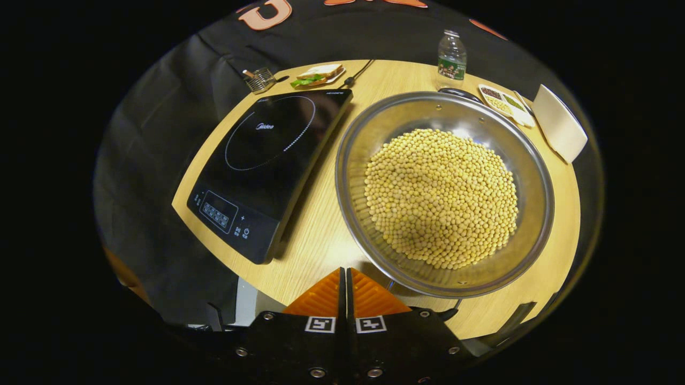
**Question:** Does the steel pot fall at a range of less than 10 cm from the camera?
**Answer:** Nope

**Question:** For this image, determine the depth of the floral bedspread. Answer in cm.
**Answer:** I can't spot any floral bedspread.

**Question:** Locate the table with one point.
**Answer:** (316,235)

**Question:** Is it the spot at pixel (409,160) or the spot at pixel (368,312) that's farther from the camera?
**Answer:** The spot at pixel (409,160)

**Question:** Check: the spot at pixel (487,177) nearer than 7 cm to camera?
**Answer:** Nope

